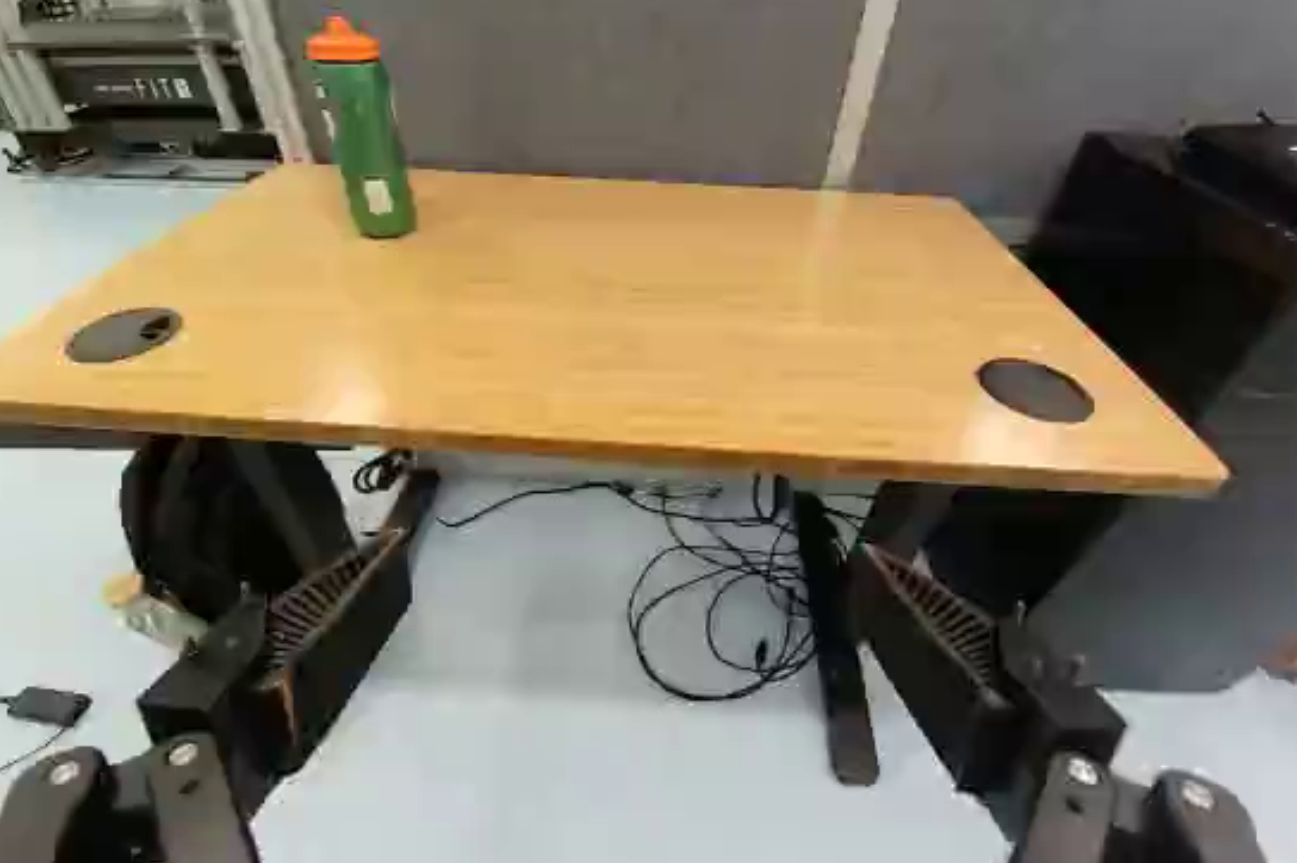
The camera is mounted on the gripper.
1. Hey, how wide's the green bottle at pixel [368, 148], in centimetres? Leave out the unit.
7.0
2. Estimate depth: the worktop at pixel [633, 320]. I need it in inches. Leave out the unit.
22.8
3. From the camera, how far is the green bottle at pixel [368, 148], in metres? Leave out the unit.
0.632
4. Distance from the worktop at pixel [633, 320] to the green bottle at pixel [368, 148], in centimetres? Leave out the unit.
36.1
